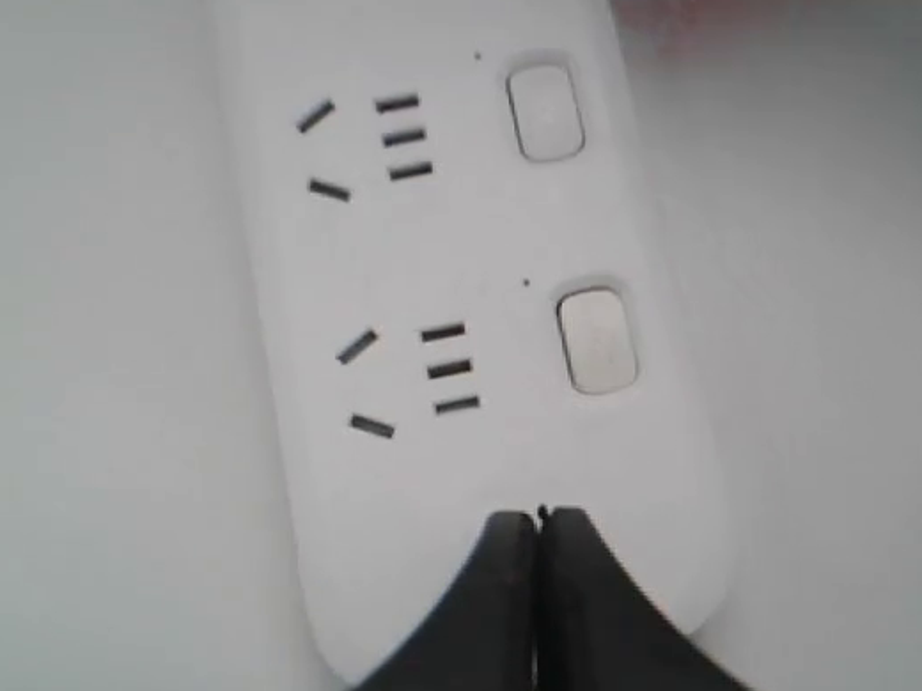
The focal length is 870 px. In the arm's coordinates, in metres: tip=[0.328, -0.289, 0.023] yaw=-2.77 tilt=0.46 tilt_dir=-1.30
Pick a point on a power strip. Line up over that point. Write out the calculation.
Power strip: at (476, 346)
Where the gripper would land: (528, 571)
Offset right in the picture ~ -0.009 m
Offset up in the picture ~ 0.039 m
Picture right, in the arm's axes = (cos(yaw), sin(yaw)) = (cos(-2.77), sin(-2.77)) = (-0.932, -0.363)
Picture up, in the arm's axes = (-sin(yaw), cos(yaw)) = (0.363, -0.932)
Move = offset right * picture right + offset up * picture up = -0.009 * (-0.932, -0.363) + 0.039 * (0.363, -0.932) = (0.023, -0.033) m
New position = tip + move = (0.328, -0.289) + (0.023, -0.033) = (0.351, -0.322) m
Distance to move = sqrt(0.023**2 + (-0.033)**2) = 0.040 m
Lined up before moving (within 0.02 m)? 0.040 >= 0.02, so no
